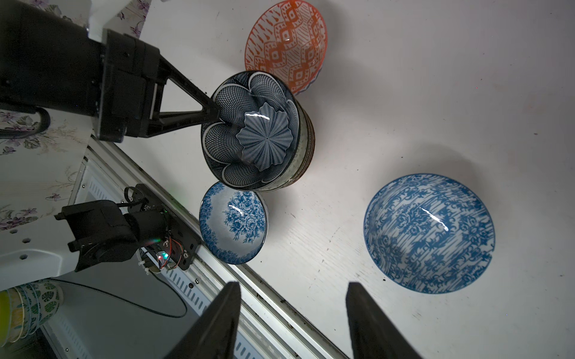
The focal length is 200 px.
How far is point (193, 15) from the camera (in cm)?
38.9
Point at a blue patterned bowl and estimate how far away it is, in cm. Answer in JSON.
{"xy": [428, 225], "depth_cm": 24.7}
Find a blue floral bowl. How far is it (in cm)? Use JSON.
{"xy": [256, 146], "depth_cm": 24.6}
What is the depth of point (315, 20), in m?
0.260
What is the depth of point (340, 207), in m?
0.294
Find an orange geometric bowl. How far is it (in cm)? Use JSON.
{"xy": [286, 45], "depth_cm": 30.7}
